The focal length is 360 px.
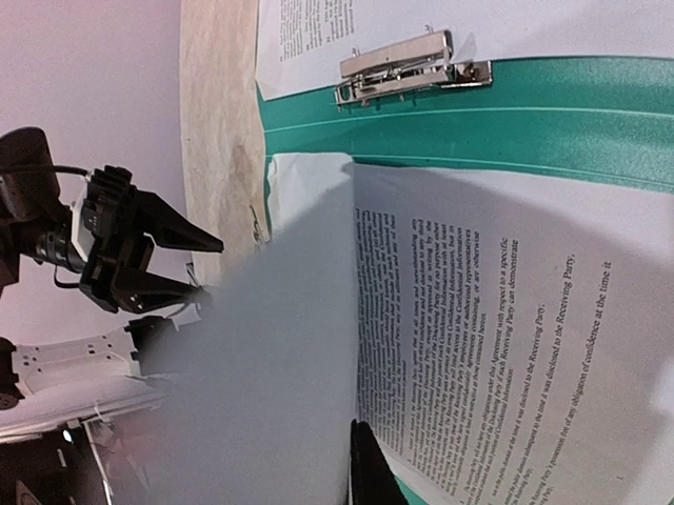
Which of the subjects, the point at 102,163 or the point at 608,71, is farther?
the point at 102,163

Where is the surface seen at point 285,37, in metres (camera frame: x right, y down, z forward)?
(-0.036, -0.147, 0.216)

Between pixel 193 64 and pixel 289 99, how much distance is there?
324 mm

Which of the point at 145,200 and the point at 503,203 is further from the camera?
the point at 145,200

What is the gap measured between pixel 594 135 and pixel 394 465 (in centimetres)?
10.9

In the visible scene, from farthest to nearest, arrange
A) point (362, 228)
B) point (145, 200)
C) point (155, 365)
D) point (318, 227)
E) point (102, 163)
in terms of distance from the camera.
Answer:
point (102, 163) > point (155, 365) > point (145, 200) > point (318, 227) > point (362, 228)

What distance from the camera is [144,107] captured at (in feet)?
1.858

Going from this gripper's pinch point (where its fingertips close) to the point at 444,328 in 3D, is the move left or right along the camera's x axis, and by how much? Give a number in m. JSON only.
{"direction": "right", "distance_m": 0.048}

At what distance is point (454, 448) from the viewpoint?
0.166 meters

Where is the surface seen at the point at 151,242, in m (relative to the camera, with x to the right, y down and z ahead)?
(-0.174, -0.008, 0.302)

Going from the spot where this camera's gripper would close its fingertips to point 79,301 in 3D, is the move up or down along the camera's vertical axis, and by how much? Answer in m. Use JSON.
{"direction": "down", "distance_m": 0.045}

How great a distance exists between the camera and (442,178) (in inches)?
5.63

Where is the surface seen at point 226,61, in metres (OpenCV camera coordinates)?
(-0.119, -0.202, 0.333)

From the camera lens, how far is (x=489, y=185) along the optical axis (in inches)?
4.93

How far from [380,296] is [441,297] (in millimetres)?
44

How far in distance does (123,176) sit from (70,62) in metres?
0.512

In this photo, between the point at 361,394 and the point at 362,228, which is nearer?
the point at 362,228

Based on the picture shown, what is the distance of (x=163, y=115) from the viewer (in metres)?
0.591

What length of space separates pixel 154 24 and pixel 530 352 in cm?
74.2

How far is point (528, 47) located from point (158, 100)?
662mm

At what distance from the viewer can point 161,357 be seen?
0.477m

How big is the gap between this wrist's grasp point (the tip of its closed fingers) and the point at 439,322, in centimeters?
8.3

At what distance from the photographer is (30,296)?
1.661 feet

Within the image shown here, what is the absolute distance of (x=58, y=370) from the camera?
0.379m

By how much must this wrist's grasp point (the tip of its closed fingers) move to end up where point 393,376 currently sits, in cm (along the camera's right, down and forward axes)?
(3.0, 2.0, 10.5)

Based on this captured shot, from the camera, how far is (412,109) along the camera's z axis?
14.9 cm

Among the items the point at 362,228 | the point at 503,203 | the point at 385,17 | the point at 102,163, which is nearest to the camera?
the point at 503,203
